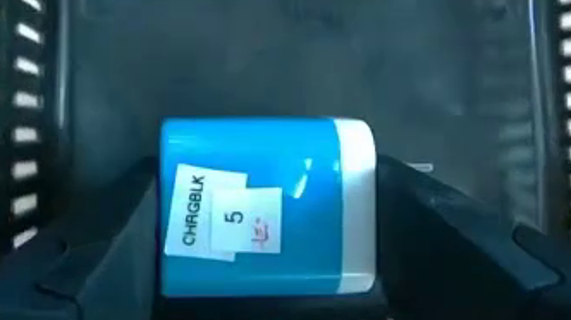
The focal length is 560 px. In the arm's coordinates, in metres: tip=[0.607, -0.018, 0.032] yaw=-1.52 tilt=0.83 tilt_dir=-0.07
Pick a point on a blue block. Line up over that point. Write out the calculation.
Blue block: pixel (265, 207)
Where the gripper would land: (275, 185)
Gap right in the image ≈ -0.005 m
Gap up in the image ≈ -0.008 m
Image right, in the arm's axes = (cos(yaw), sin(yaw)) = (cos(-1.52), sin(-1.52)) = (0.051, -0.999)
Image up, in the arm's axes = (-sin(yaw), cos(yaw)) = (0.999, 0.051)
Move = gap right × image right + gap up × image up = -0.005 × (0.051, -0.999) + (-0.008) × (0.999, 0.051) = (-0.008, 0.005) m
Target = tip + move = (0.607, -0.018) + (-0.008, 0.005) = (0.599, -0.013) m
Length of the move = √((-0.008)² + 0.005²) = 0.009 m
Lined up to begin with (within 0.02 m)? 0.009 < 0.02, so yes
